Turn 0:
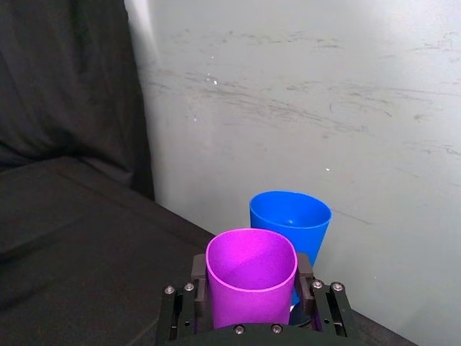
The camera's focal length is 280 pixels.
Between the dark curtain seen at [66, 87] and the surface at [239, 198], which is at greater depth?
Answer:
the surface at [239, 198]
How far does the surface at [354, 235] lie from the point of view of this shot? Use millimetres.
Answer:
about 603 mm
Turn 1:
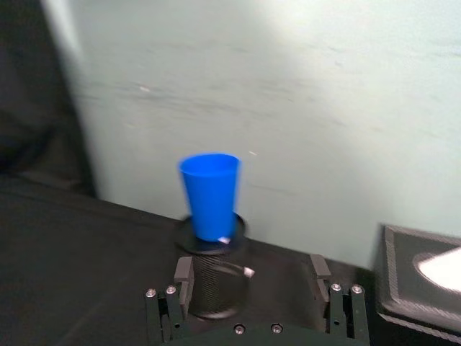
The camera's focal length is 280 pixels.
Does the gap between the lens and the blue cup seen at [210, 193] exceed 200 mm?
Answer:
yep
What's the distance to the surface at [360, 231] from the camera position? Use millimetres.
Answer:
about 655 mm
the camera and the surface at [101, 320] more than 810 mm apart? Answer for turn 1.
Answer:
nope
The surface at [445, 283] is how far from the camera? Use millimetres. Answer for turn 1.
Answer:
about 245 mm
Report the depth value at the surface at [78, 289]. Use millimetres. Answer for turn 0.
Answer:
about 368 mm
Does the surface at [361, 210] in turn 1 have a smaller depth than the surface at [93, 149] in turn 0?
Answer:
yep
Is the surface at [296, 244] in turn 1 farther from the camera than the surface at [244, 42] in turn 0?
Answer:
yep
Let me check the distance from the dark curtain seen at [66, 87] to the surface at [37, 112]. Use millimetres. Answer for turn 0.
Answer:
about 86 mm
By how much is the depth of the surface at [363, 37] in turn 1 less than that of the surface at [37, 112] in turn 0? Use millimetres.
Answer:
121 mm
